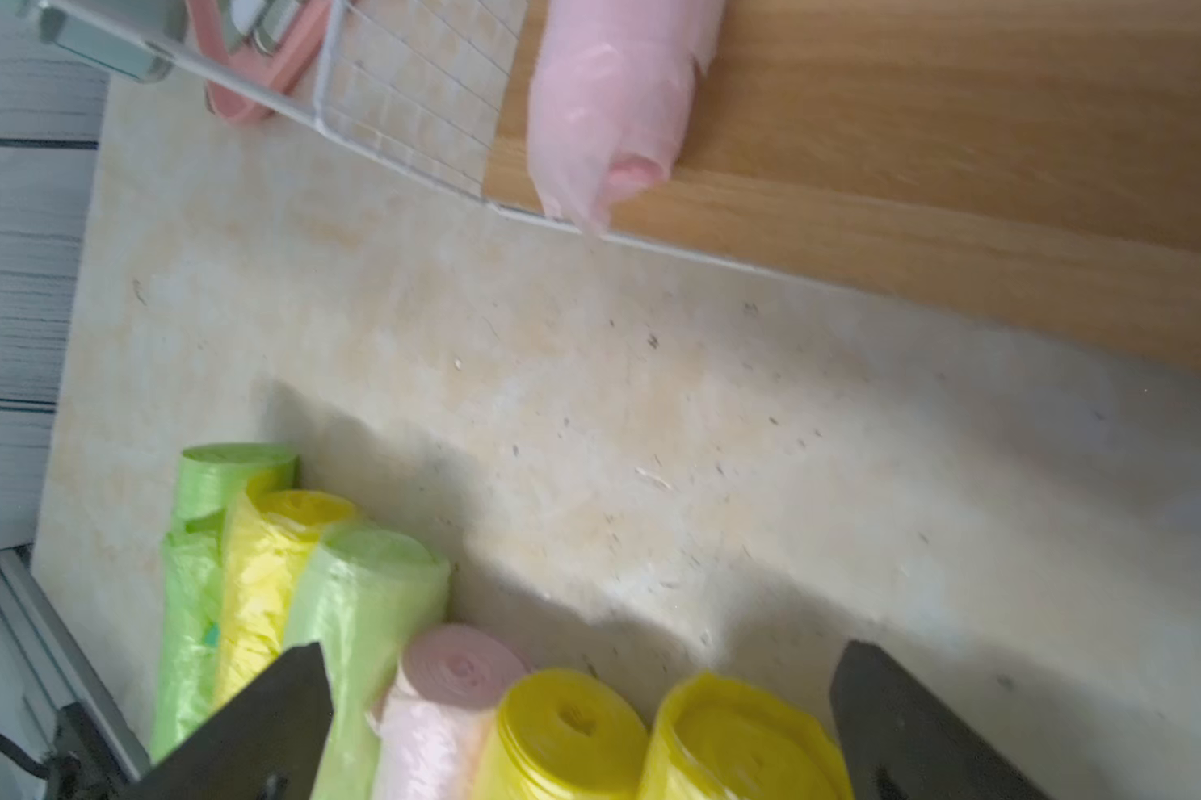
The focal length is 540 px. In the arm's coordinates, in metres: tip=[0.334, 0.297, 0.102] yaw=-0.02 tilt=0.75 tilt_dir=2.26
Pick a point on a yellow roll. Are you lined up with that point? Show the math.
Yellow roll: at (733, 747)
Spot straight below the gripper: (732, 545)
Gap right in the picture ~ 0.010 m
Gap up in the picture ~ -0.038 m
Picture right, in the arm's axes = (cos(yaw), sin(yaw)) = (cos(-0.02), sin(-0.02)) = (1.000, -0.020)
Picture up, in the arm's axes = (-sin(yaw), cos(yaw)) = (0.020, 1.000)
Move = gap right * picture right + gap up * picture up = 0.010 * (1.000, -0.020) + (-0.038) * (0.020, 1.000) = (0.009, -0.038) m
New position = tip + move = (0.334, 0.297) + (0.009, -0.038) = (0.343, 0.259) m
Distance to move = sqrt(0.009**2 + (-0.038)**2) = 0.039 m
Lined up (within 0.02 m)? 0.039 >= 0.02, so no
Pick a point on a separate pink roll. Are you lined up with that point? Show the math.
Separate pink roll: at (636, 6)
Spot straight below the gripper: (732, 545)
Gap right in the picture ~ -0.005 m
Gap up in the picture ~ 0.130 m
Picture right, in the arm's axes = (cos(yaw), sin(yaw)) = (cos(-0.02), sin(-0.02)) = (1.000, -0.020)
Picture up, in the arm's axes = (-sin(yaw), cos(yaw)) = (0.020, 1.000)
Move = gap right * picture right + gap up * picture up = -0.005 * (1.000, -0.020) + 0.130 * (0.020, 1.000) = (-0.002, 0.130) m
New position = tip + move = (0.334, 0.297) + (-0.002, 0.130) = (0.332, 0.427) m
Distance to move = sqrt((-0.002)**2 + 0.130**2) = 0.130 m
Lined up (within 0.02 m)? 0.130 >= 0.02, so no
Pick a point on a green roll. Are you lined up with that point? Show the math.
Green roll: at (216, 471)
Spot straight below the gripper: (732, 545)
Gap right in the picture ~ -0.227 m
Gap up in the picture ~ 0.008 m
Picture right, in the arm's axes = (cos(yaw), sin(yaw)) = (cos(-0.02), sin(-0.02)) = (1.000, -0.020)
Picture up, in the arm's axes = (-sin(yaw), cos(yaw)) = (0.020, 1.000)
Move = gap right * picture right + gap up * picture up = -0.227 * (1.000, -0.020) + 0.008 * (0.020, 1.000) = (-0.227, 0.013) m
New position = tip + move = (0.334, 0.297) + (-0.227, 0.013) = (0.107, 0.310) m
Distance to move = sqrt((-0.227)**2 + 0.013**2) = 0.227 m
Lined up (within 0.02 m)? 0.227 >= 0.02, so no
